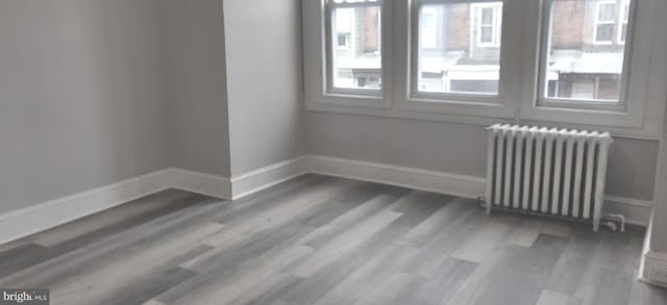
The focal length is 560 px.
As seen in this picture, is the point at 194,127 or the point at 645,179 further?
the point at 194,127

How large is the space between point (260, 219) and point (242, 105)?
96 centimetres

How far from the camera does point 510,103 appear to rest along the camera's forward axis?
13.3ft

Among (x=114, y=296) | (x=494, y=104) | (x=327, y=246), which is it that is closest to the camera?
(x=114, y=296)

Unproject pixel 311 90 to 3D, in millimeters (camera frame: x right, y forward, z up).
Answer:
(-201, 5008, 560)

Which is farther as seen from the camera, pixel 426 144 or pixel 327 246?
pixel 426 144

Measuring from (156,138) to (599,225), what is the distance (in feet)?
11.0

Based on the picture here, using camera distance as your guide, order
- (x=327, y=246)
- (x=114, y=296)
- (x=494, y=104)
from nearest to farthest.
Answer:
(x=114, y=296) → (x=327, y=246) → (x=494, y=104)

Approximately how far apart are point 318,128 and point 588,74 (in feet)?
7.52

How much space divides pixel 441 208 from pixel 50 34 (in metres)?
2.93

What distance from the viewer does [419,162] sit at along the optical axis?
457cm

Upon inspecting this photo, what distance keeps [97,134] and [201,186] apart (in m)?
0.90

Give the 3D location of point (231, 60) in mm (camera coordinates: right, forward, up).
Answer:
(-766, 4219, 692)

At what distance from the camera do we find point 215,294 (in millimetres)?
2807

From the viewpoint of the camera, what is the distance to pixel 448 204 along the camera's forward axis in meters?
4.20

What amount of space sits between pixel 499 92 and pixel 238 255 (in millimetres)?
2234

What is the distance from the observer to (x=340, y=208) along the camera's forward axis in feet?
13.6

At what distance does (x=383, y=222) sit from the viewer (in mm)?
3850

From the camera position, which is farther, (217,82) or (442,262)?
(217,82)

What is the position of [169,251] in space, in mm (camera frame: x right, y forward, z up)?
(-989, 3369, -596)

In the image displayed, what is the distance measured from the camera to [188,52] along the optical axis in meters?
4.35

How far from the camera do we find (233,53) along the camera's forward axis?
13.9 ft

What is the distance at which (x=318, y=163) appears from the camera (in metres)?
5.14
